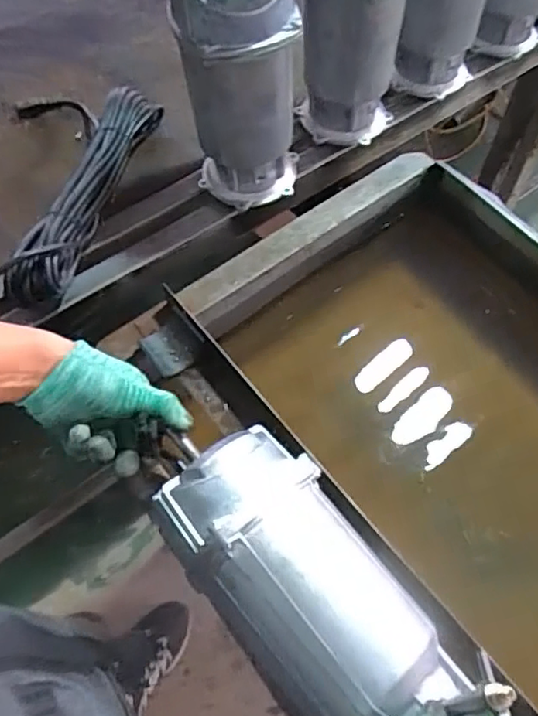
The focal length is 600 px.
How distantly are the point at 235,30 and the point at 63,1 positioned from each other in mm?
666

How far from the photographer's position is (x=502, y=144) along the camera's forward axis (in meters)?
1.336

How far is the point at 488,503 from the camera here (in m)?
0.802

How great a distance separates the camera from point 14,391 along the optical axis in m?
0.505

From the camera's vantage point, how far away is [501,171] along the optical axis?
138.2 cm

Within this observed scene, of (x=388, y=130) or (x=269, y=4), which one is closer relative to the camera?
(x=269, y=4)

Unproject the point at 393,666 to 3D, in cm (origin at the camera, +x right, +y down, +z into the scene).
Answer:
(9.3, 22.6, 45.3)

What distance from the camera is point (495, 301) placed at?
83.7cm

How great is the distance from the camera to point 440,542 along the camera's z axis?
0.794m

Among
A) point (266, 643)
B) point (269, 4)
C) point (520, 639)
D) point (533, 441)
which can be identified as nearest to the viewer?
point (266, 643)

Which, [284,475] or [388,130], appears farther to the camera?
[388,130]

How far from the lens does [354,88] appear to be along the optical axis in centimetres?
78.8

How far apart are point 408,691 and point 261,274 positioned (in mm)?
473

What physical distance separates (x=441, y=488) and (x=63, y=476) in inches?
39.56

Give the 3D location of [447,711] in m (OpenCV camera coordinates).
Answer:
(0.124, 0.244, 0.425)

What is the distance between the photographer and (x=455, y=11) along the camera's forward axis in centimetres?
76.4

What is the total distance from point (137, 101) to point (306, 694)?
2.451ft

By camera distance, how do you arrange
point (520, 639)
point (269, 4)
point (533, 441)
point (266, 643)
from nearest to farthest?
point (266, 643) → point (269, 4) → point (520, 639) → point (533, 441)

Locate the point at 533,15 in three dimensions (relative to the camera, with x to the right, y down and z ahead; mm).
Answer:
(424, -548, 898)

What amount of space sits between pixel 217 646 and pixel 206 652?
0.026 m

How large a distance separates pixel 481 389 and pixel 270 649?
0.518 m

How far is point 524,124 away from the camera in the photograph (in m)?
1.263

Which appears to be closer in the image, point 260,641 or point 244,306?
point 260,641
